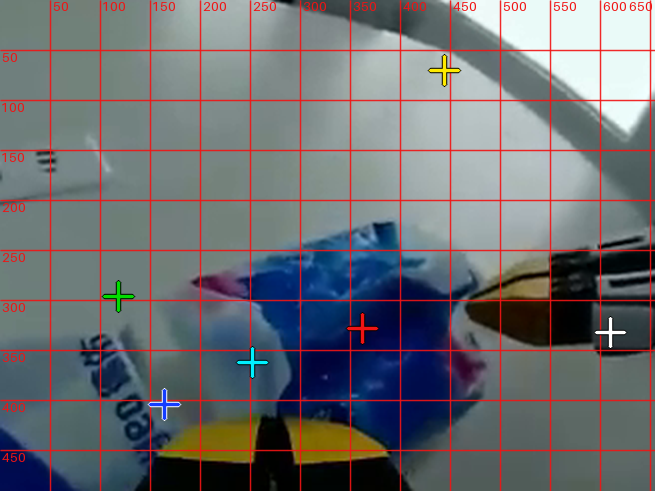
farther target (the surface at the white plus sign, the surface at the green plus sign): surface at the green plus sign
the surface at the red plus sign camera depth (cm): 13.6
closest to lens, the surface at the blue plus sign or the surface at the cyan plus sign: surface at the cyan plus sign
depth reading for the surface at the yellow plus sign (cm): 81.5
